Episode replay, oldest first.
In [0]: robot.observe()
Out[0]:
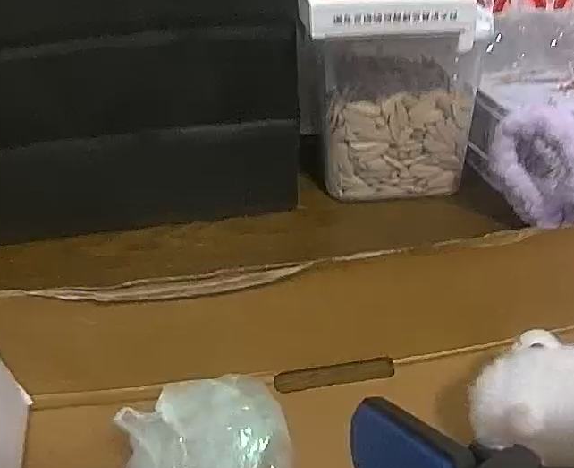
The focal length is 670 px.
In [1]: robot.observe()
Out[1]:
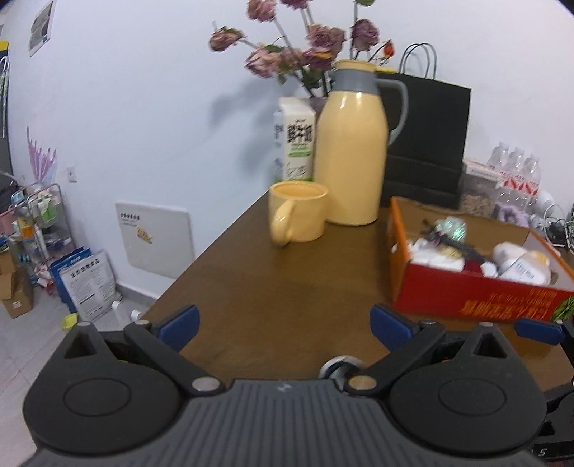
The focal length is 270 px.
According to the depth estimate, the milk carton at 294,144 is 0.564 m from the camera.
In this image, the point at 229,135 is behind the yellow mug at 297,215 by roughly 0.357 m.
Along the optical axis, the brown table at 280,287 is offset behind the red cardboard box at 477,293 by 0.091 m.
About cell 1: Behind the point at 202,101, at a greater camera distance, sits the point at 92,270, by 0.402 m.
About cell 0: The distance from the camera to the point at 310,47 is 0.414 m.
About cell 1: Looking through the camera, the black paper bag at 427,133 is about 0.527 m away.
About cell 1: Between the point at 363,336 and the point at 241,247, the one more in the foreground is the point at 363,336.
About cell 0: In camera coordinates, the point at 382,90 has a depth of 0.416 m.
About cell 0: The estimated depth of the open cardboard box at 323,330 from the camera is 0.309 m.
